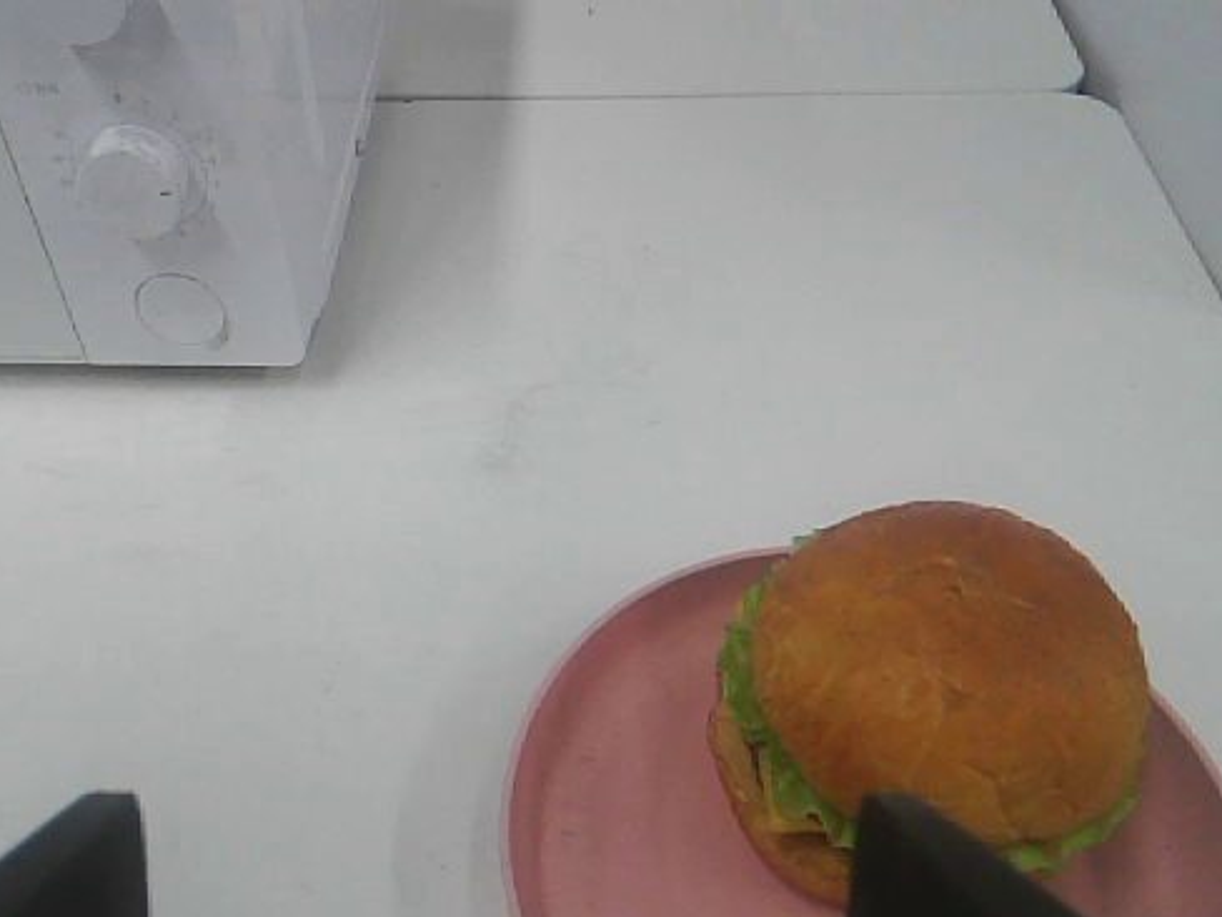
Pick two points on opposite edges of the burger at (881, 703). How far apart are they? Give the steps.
True span ≈ 11.4 cm
Opposite edges: (712, 727), (1146, 668)
Apparent span = sqrt((1146 - 712)^2 + (727 - 668)^2) = 438 px
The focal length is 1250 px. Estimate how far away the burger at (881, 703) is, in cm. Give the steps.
Distance = focal length * true span / apparent span = 1250 * 11.4 / 438 = 32.5 cm
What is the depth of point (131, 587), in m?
0.47
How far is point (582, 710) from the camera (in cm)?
39.9
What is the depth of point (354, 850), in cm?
39.2
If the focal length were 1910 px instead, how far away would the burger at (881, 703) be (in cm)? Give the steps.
Distance = focal length * true span / apparent span = 1910 * 11.4 / 438 = 49.7 cm
